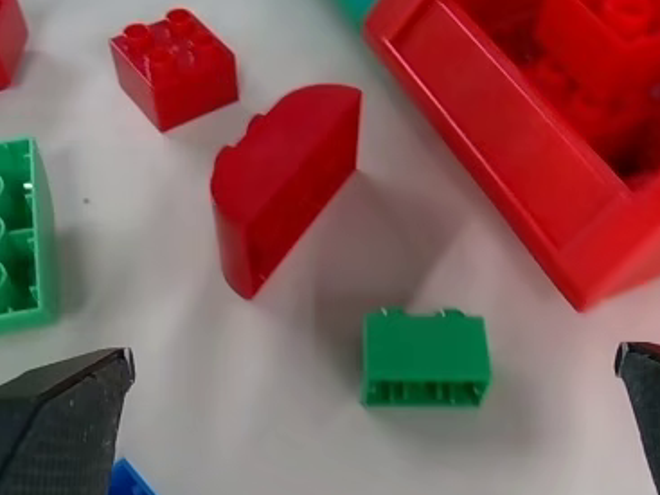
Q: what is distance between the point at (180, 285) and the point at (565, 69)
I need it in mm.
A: about 127 millimeters
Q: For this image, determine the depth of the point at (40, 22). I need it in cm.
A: about 28.2 centimeters
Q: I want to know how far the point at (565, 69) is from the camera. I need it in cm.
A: about 20.6 centimeters
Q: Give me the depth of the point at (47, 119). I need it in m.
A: about 0.249 meters
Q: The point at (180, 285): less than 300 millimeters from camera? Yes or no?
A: yes
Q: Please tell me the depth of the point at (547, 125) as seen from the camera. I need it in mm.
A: about 186 millimeters
